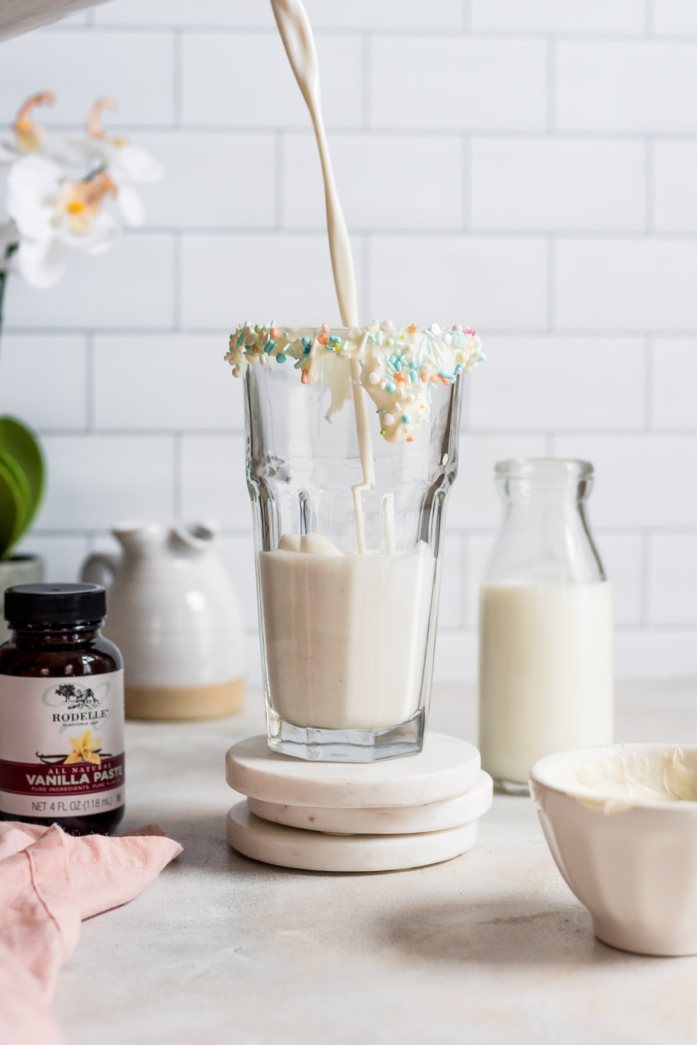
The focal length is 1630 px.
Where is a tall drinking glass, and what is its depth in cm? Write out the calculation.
Pixel: (323, 569)
Opposite edges: (336, 331), (354, 761)
Span in the image = √((354 - 336)² + (761 - 331)²) = 430 px
Real span ≈ 16.4 cm
Depth = focal length × real span / span in the image = 1630 × 16.4 / 430 = 62.2 cm
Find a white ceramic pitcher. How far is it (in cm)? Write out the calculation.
Pixel: (171, 621)
Opposite edges: (142, 522), (201, 717)
Span in the image = √((201 - 142)² + (717 - 522)²) = 204 px
Real span ≈ 10.8 cm
Depth = focal length × real span / span in the image = 1630 × 10.8 / 204 = 86.3 cm
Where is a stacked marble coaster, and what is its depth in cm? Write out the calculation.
Pixel: (358, 808)
Opposite edges: (230, 810), (489, 804)
Span in the image = √((489 - 230)² + (810 - 804)²) = 259 px
Real span ≈ 9.7 cm
Depth = focal length × real span / span in the image = 1630 × 9.7 / 259 = 61.0 cm
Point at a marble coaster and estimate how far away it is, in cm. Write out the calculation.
Pixel: (353, 779)
Opposite edges: (226, 776), (477, 775)
Span in the image = √((477 - 226)² + (776 - 775)²) = 251 px
Real span ≈ 9.4 cm
Depth = focal length × real span / span in the image = 1630 × 9.4 / 251 = 61.0 cm
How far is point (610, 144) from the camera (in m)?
0.969
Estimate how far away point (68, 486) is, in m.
0.956
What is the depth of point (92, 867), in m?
0.579
